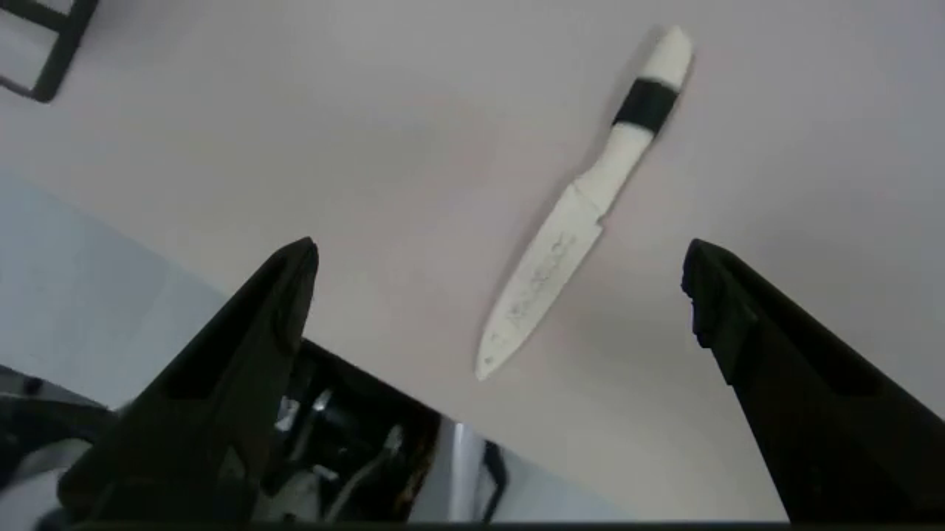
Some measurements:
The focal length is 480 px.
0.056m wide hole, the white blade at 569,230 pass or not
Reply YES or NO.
YES
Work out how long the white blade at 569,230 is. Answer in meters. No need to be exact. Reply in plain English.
Somewhere around 0.10m.
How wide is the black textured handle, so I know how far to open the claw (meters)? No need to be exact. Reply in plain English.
Probably around 0.02m.
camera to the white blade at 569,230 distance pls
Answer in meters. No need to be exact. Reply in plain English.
It's about 0.24m away.
